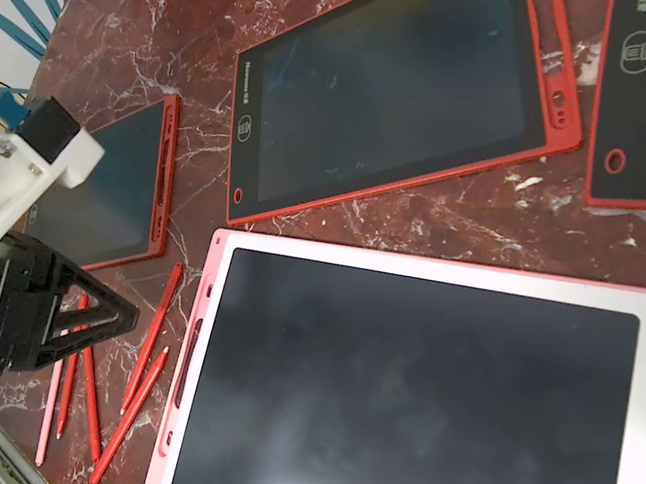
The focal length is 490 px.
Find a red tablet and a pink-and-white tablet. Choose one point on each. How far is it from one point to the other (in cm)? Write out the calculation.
Red tablet: at (422, 85), depth ≈ 30.0 cm
Pink-and-white tablet: at (398, 393), depth ≈ 25.9 cm
Offset in the image plane ≈ 16.7 cm
Depth offset = 30.0 - 25.9 = 4.1 cm
Total distance = √(offset in the image plane² + depth offset²) = √(16.7² + 4.1²) = 17.2 cm
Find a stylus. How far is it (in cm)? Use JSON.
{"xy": [146, 387], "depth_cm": 36.9}
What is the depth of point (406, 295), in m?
0.27
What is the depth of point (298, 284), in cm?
31.3
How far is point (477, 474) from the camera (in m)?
0.23
